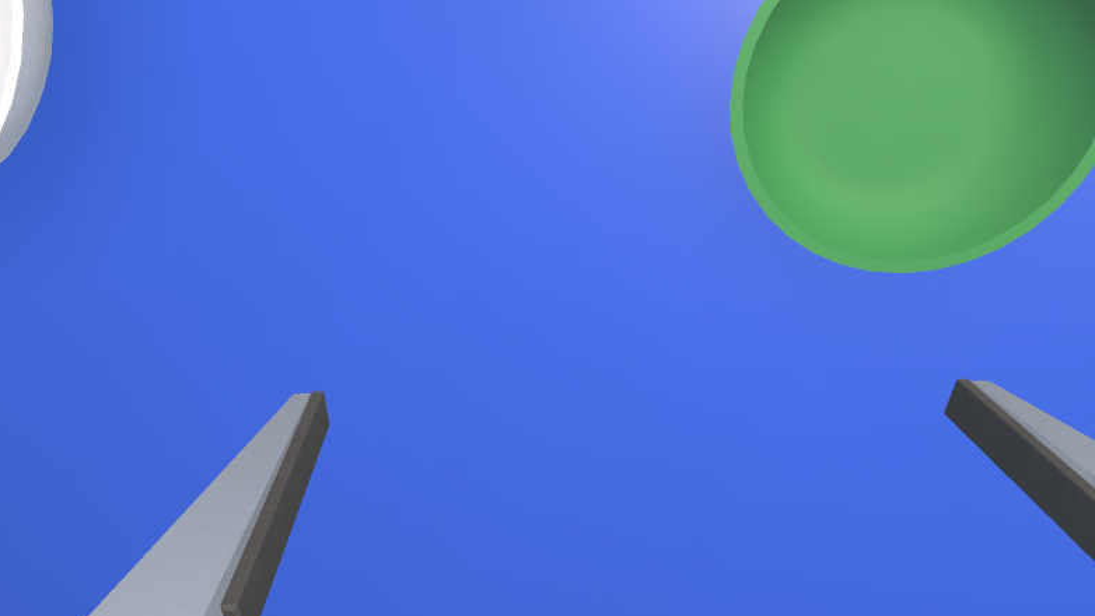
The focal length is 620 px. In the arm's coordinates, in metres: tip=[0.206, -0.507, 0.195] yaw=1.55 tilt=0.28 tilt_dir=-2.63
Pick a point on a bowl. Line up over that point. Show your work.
Bowl: at (917, 102)
Spot straight below the gripper: (613, 268)
Gap right in the picture ≈ 0.075 m
Gap up in the picture ≈ 0.046 m
Picture right, in the arm's axes = (cos(yaw), sin(yaw)) = (cos(1.55), sin(1.55)) = (0.021, 1.000)
Picture up, in the arm's axes = (-sin(yaw), cos(yaw)) = (-1.000, 0.021)
Move = gap right × picture right + gap up × picture up = 0.075 × (0.021, 1.000) + 0.046 × (-1.000, 0.021) = (-0.044, 0.076) m
New position = tip + move = (0.206, -0.507) + (-0.044, 0.076) = (0.162, -0.431) m
Distance to move = √((-0.044)² + 0.076²) = 0.088 m
Already lined up (within 0.02 m)? 0.088 ≥ 0.02, so no
